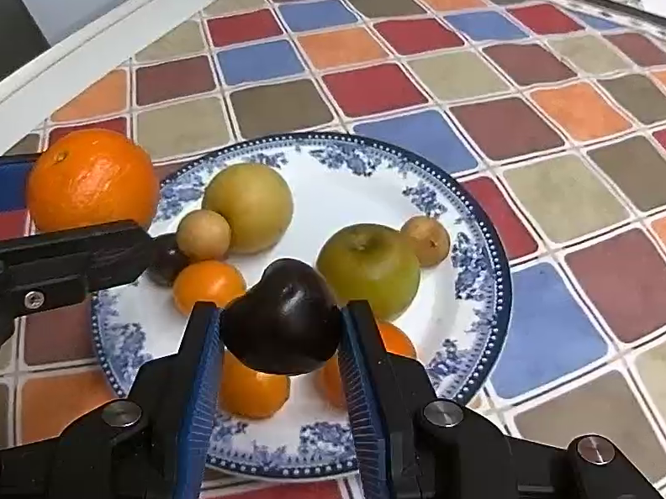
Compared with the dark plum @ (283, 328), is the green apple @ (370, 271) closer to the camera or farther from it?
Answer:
farther
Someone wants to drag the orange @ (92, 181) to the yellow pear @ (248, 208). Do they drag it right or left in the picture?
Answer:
right
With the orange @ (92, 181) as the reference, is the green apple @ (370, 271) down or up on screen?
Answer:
down
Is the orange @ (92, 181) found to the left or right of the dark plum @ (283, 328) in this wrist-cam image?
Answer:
left
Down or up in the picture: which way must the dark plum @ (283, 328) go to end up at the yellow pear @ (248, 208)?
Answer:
up
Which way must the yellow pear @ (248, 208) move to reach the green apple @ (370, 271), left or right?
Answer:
right
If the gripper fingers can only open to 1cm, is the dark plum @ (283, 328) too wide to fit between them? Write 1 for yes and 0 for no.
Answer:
1
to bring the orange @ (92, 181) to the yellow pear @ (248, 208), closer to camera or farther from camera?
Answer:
farther
